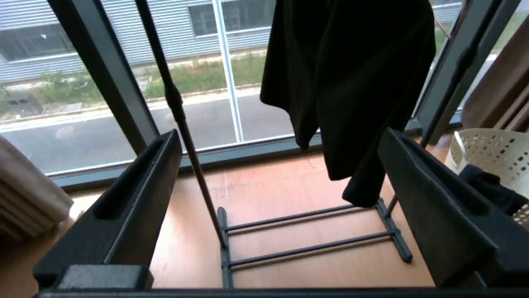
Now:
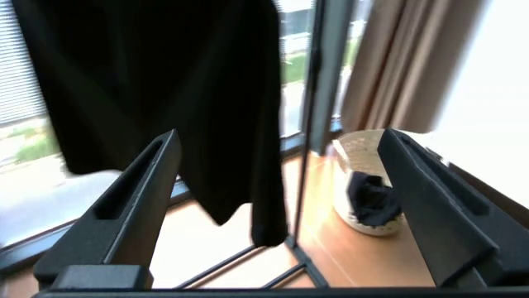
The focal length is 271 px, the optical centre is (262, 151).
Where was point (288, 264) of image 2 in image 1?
[376, 228]
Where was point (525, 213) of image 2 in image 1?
out of view
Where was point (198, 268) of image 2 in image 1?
[295, 209]
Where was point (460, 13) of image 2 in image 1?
out of view
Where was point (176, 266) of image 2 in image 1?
[275, 202]
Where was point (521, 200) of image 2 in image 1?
out of view
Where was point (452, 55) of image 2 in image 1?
out of view
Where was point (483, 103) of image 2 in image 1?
out of view
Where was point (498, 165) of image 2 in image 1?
out of view
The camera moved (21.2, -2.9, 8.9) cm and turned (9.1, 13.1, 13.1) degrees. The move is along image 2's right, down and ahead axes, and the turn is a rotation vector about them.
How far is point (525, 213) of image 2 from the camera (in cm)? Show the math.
In image 1: out of view, so can't triangulate
Estimated depth: about 115.3 cm
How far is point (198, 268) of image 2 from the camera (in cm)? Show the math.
In image 1: (295, 209)
Lens distortion: small
Without the rotation = (295, 209) rotated by (-9.1, -13.1, -13.1) degrees = (251, 253)
Disparity in x = 251 - 198 = 53 px
Pixels from centre = 251 - 262 = -11 px
Depth = (focal length * move right - pixels from centre * move ahead) / disparity = (271 * 21.2 - (-11) * 8.9) / 53 = (5745.2 - (-97.9)) / 53 = 5843.1 / 53 = 110.2 cm
